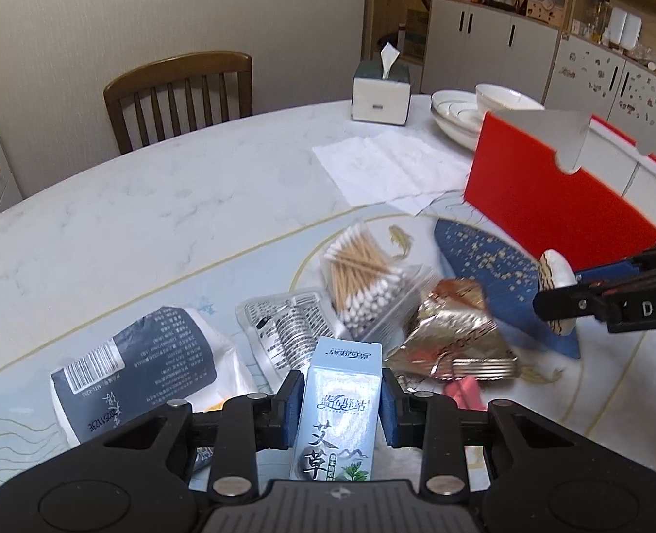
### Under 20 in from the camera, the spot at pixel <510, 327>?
Yes.

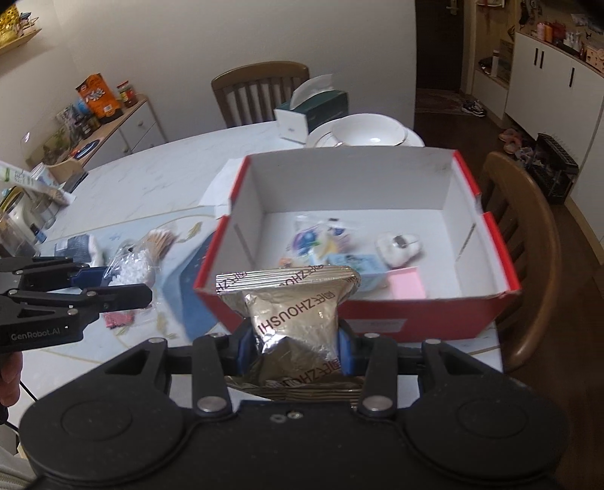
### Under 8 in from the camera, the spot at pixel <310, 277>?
Yes.

